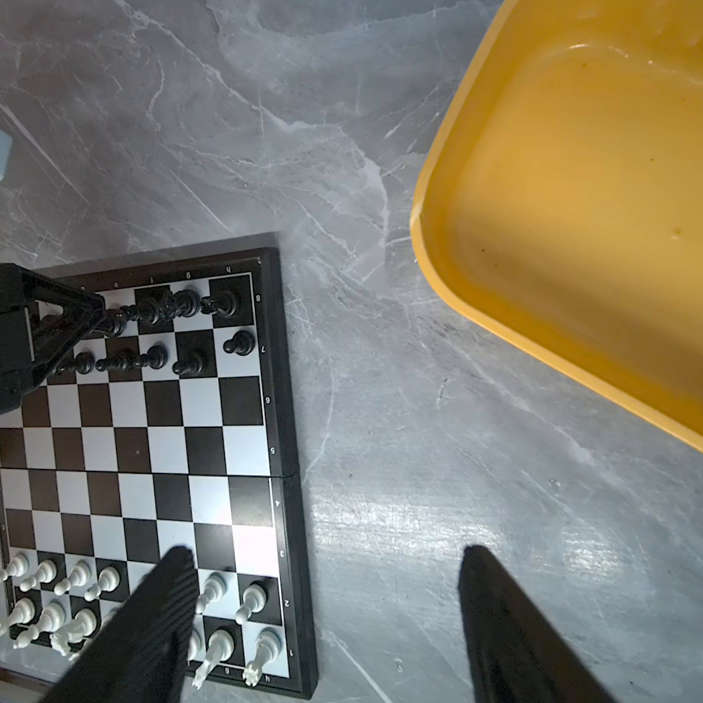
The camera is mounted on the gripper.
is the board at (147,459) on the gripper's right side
no

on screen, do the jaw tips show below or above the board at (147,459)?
below

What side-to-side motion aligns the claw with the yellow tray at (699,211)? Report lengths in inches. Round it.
right: 8in

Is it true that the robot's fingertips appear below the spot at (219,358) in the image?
yes

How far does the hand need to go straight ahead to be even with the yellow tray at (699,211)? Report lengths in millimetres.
163mm

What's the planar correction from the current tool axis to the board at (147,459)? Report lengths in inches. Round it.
left: 5in; down: 6in

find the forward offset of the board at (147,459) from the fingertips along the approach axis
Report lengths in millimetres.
191mm

